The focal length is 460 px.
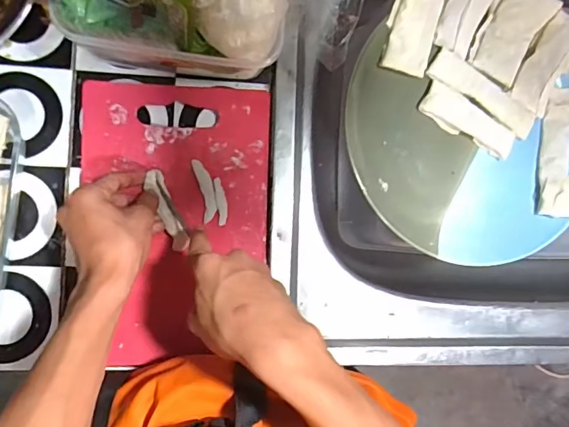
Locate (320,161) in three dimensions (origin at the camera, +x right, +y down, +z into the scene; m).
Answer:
(0.045, -0.066, 0.578)

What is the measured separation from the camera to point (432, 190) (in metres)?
0.458

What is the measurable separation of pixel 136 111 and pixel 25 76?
0.117 m

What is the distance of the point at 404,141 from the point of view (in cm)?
45.4

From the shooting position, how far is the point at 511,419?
4.444 feet

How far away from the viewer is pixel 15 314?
0.443 meters

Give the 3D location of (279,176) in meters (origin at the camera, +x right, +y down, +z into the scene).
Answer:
(-0.006, -0.038, 0.470)

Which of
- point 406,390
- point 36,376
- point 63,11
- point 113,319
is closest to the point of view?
point 36,376

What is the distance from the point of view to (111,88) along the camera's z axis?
46.4cm

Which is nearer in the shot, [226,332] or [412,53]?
[226,332]

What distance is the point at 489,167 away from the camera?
0.467 meters

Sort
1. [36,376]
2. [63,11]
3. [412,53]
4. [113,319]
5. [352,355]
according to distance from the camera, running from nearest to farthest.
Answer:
[36,376], [113,319], [63,11], [412,53], [352,355]

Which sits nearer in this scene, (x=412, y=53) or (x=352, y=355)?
(x=412, y=53)

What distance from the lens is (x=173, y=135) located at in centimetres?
46.9

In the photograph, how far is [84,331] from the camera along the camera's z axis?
32.6 centimetres

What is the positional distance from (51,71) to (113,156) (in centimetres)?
11.0

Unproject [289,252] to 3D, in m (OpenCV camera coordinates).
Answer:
(0.005, 0.040, 0.468)

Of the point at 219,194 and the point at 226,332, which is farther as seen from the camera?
the point at 219,194

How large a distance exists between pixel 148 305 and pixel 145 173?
0.131 m

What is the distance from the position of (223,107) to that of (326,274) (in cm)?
20.4

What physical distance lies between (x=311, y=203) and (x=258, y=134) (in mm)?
90

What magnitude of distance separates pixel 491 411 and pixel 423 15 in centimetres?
129.9

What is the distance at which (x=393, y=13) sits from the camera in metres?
0.428
